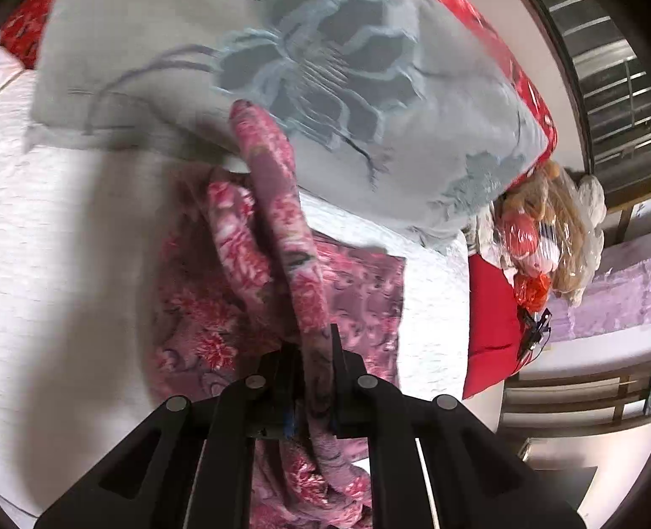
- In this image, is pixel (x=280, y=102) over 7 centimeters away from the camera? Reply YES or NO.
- YES.
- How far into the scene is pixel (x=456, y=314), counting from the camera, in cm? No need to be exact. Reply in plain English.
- I'd estimate 44 centimeters.
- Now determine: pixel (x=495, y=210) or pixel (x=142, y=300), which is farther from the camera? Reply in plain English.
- That's pixel (x=495, y=210).
